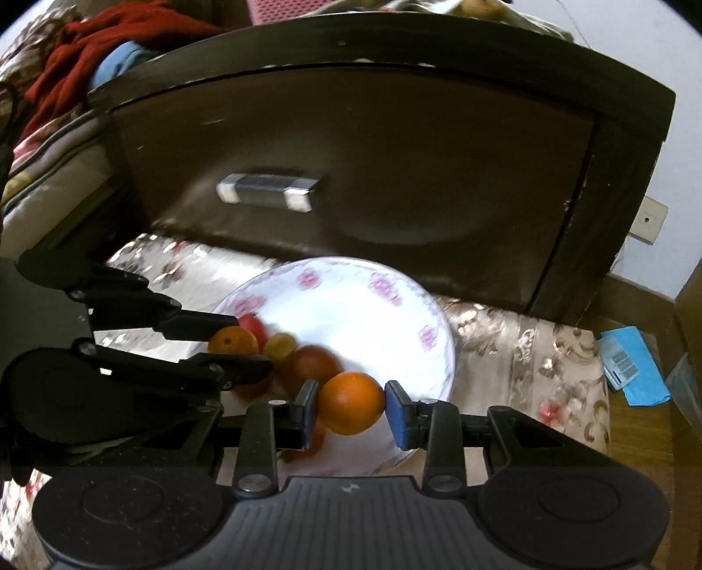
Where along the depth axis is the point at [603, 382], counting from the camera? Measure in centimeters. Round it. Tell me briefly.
From where the picture was taken, the point at [603, 382] is about 20 centimeters away.

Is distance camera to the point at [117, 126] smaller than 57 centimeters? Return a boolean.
true

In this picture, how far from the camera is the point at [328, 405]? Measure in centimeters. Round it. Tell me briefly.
The range from the camera to the point at [328, 405] is 13 centimeters.

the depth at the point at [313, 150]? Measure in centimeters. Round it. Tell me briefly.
In this image, the depth of the point at [313, 150] is roughly 22 centimeters.

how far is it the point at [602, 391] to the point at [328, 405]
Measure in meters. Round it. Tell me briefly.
The Euclidean distance from the point at [602, 391] to the point at [328, 405] measures 0.22 meters.

